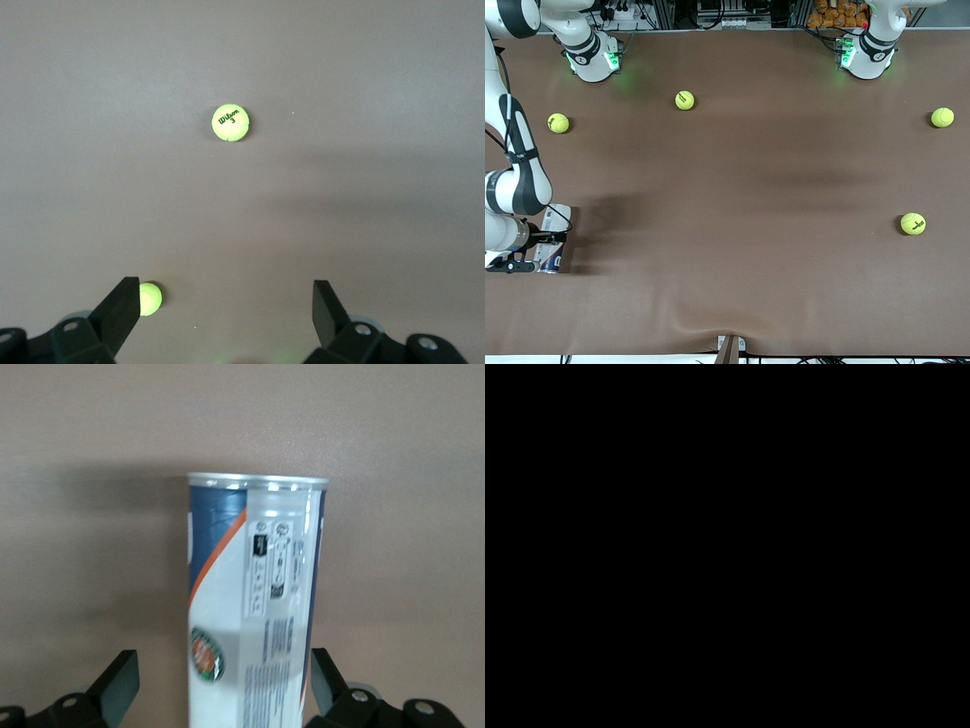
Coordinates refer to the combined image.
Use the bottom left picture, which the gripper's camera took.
1. What about the can near (254, 591), within 1 in of the jaw tips? Return a boolean.
False
